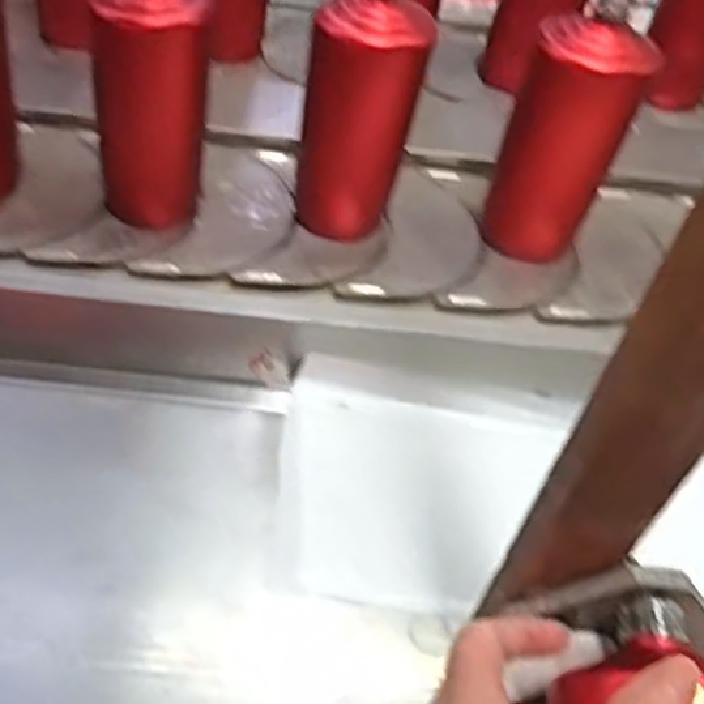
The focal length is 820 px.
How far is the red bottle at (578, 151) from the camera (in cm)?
60.0
